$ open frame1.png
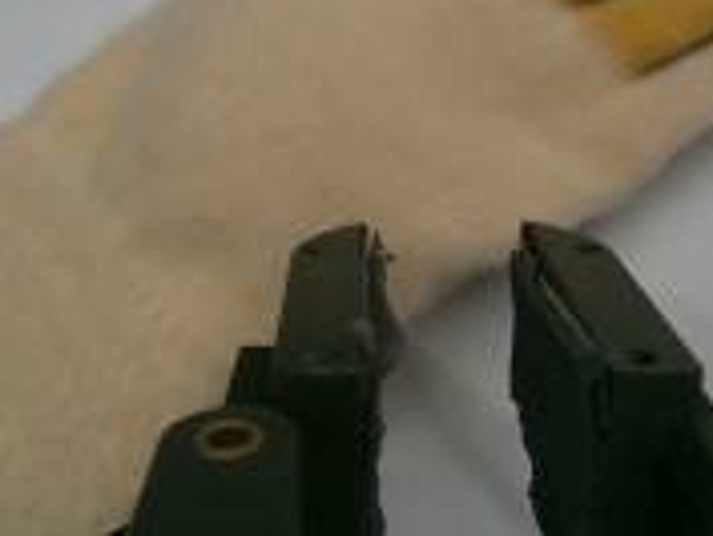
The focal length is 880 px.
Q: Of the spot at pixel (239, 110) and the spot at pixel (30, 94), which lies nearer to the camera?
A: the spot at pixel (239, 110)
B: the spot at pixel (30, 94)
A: A
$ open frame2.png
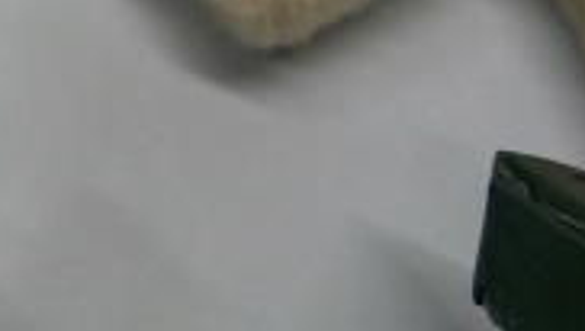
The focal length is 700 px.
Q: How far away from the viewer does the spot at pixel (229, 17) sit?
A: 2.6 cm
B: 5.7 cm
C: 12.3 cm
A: C
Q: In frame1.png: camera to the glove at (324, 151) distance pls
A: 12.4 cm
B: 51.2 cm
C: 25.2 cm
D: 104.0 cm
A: A
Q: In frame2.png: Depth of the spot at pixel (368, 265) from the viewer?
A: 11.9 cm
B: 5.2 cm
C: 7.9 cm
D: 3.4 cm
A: A
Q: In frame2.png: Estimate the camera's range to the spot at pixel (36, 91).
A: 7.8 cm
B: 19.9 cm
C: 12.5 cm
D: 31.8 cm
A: C
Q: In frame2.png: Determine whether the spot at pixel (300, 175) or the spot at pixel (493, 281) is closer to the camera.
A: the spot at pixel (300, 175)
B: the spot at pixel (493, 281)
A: B
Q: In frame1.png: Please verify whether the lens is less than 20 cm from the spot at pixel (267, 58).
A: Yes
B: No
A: A
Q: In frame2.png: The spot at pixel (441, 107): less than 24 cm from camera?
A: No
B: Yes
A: B
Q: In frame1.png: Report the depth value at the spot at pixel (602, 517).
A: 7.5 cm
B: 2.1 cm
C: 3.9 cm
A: A
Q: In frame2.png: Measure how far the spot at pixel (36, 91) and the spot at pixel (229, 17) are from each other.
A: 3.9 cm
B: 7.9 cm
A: A
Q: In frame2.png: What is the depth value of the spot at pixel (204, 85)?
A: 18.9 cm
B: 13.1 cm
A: B
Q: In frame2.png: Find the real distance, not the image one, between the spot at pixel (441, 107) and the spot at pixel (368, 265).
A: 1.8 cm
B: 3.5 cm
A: B
